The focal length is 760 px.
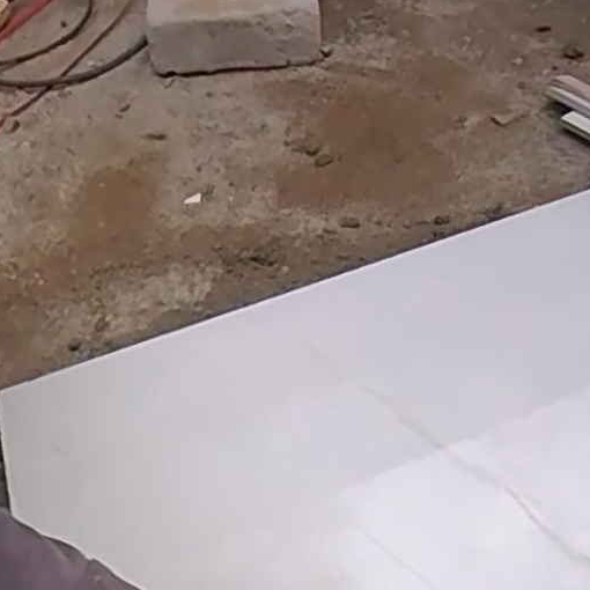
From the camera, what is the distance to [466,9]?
99.4 centimetres

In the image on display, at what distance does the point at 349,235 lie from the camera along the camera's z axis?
719 mm

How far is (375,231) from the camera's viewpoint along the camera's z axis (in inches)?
28.38

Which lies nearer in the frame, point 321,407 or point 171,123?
point 321,407

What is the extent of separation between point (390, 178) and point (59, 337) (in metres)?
0.356

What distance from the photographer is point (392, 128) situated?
82.8cm

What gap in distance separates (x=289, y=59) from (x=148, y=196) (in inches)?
10.30

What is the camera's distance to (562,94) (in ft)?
2.699

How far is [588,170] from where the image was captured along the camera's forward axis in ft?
2.444

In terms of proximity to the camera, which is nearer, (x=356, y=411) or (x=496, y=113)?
(x=356, y=411)

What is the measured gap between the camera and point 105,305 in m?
0.686

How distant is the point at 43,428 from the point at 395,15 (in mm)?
722

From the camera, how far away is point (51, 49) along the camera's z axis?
992 mm

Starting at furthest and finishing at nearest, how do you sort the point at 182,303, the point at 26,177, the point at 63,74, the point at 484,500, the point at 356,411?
1. the point at 63,74
2. the point at 26,177
3. the point at 182,303
4. the point at 356,411
5. the point at 484,500

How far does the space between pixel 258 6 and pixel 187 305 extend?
397mm

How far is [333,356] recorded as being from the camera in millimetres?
544

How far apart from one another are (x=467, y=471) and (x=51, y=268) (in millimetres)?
439

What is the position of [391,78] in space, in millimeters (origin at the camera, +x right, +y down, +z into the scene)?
(116, -261, 898)

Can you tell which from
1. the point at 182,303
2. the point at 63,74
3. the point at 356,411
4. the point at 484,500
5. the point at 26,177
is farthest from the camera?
the point at 63,74

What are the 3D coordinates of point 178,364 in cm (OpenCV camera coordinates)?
(-8.3, 4.9, 55.0)

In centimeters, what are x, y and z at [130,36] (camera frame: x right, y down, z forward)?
(-21.8, -34.4, 99.5)

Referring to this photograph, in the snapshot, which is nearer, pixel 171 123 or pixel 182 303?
pixel 182 303

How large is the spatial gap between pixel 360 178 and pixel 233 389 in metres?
0.323
